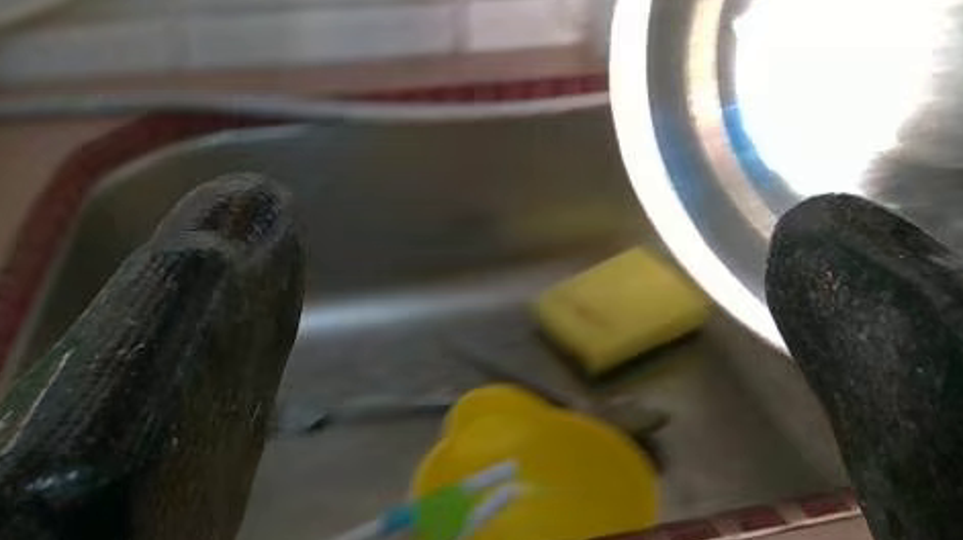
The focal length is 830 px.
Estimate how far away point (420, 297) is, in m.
0.55
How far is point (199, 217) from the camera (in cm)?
8.7
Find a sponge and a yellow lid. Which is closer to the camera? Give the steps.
Sponge: pixel (618, 309), depth ≈ 53.1 cm
Yellow lid: pixel (536, 477), depth ≈ 36.6 cm
Comparison: 36.6 < 53.1
Answer: yellow lid
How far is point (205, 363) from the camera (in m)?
0.07
